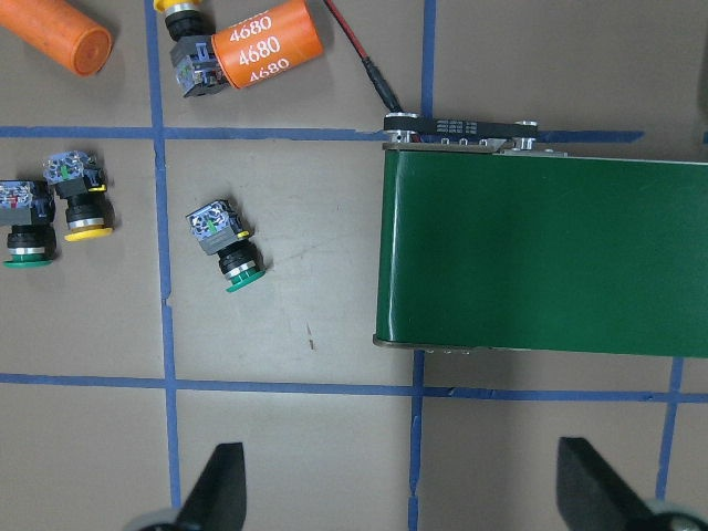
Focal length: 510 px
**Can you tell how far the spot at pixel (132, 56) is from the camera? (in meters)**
0.451 m

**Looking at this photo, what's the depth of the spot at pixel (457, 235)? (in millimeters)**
394 mm

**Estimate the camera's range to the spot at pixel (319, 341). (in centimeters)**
48.8 cm

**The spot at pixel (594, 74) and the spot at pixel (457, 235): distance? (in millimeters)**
191 mm

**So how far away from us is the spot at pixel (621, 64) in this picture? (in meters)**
0.433 m

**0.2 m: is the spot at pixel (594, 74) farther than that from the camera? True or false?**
true

